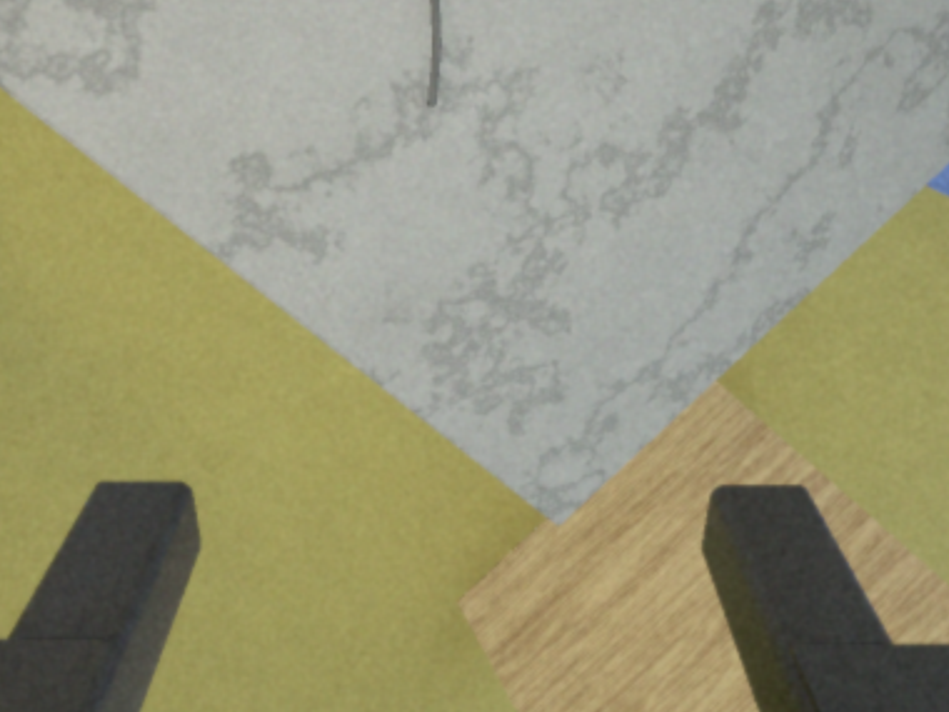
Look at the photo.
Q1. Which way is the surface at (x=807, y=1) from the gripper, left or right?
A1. I'm going with right.

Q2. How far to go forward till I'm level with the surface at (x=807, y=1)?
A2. Looks like 33.8 cm.

